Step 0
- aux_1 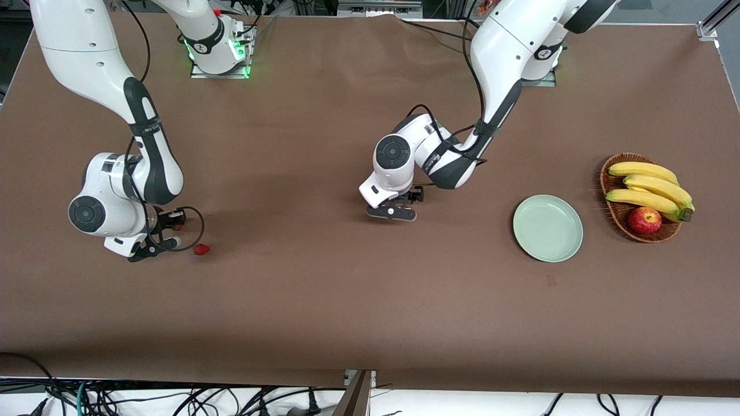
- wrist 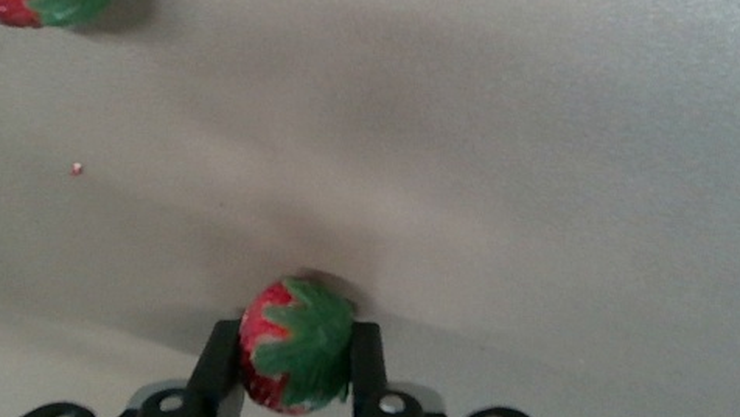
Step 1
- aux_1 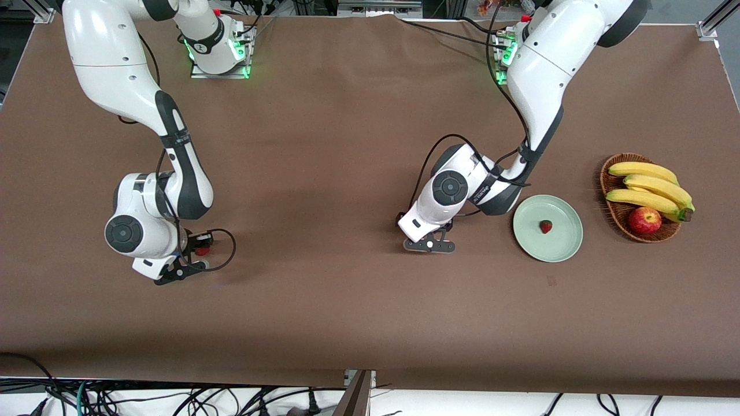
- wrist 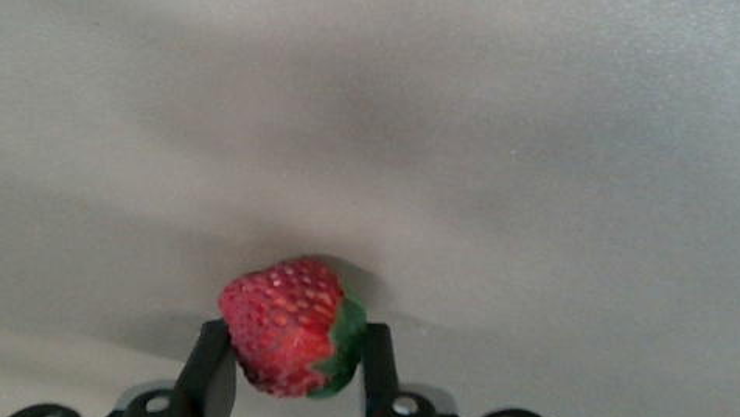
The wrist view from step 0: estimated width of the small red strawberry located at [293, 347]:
3 centimetres
